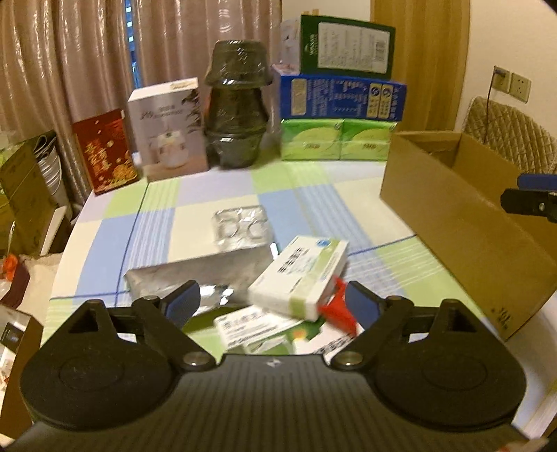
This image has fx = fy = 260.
Measured from the camera, the spot at column 360, row 103 sits behind the spot at column 455, row 374 by 16.8 inches.
Between the spot at column 173, row 142 and the spot at column 363, row 315, the one that lies farther from the camera is the spot at column 173, row 142.
The spot at column 213, row 68 sits 15.5 inches from the camera.
Along the camera's viewing axis, the spot at column 125, row 194 is 17.9 inches out.
